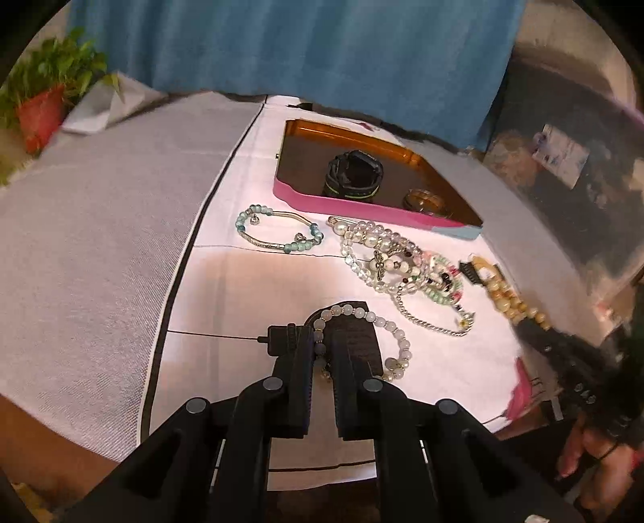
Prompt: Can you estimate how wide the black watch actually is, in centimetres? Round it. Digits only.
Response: 5

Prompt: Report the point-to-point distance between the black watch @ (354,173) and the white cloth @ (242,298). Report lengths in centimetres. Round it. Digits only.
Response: 18

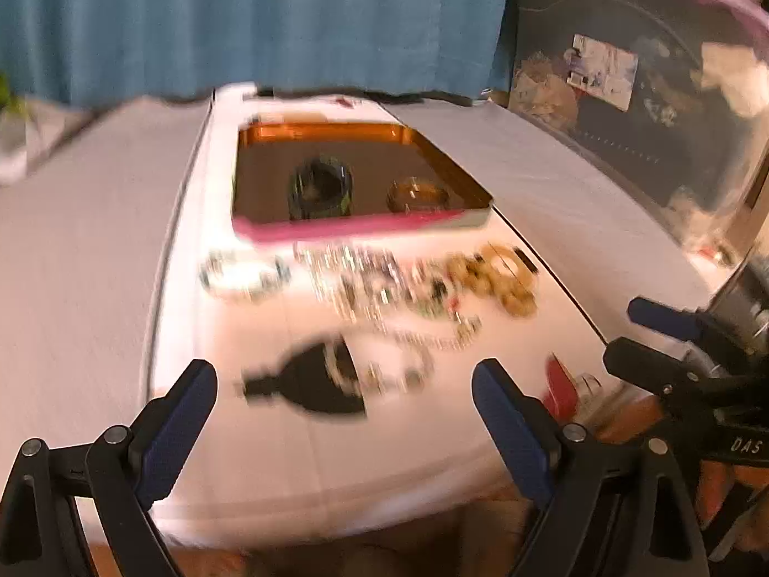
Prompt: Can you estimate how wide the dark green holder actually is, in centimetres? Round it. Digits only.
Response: 6

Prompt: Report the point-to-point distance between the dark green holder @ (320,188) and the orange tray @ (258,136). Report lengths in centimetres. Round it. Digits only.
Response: 19

